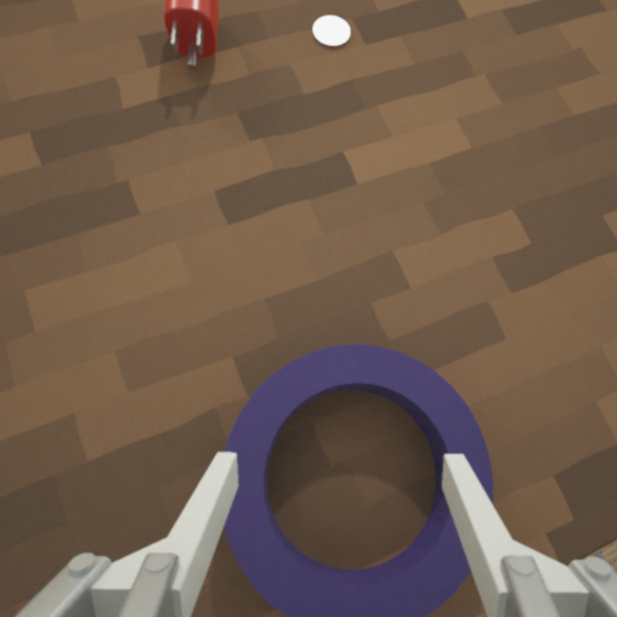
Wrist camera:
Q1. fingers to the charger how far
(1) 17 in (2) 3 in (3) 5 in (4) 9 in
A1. 4

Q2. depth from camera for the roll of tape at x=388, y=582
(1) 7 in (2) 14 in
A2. 1

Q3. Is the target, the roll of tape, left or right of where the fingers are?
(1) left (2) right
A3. 2

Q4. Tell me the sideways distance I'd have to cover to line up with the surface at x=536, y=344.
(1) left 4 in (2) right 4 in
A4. 2

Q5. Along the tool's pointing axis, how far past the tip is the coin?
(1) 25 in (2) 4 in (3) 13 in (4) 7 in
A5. 4

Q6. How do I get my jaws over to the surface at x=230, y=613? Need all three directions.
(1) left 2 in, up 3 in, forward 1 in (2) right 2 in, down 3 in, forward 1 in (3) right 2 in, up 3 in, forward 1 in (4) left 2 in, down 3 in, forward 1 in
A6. 4

